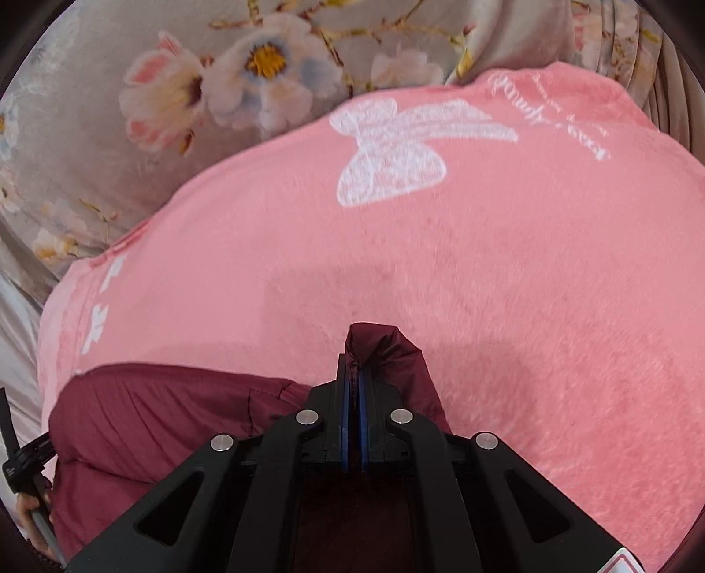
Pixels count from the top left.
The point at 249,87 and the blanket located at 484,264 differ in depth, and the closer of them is the blanket located at 484,264.
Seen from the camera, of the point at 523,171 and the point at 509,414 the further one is the point at 523,171.
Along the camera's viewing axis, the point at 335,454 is 67 millimetres out.
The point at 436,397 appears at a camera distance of 114 millimetres.
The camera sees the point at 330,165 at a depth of 291 millimetres.
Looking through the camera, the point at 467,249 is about 163 millimetres away.
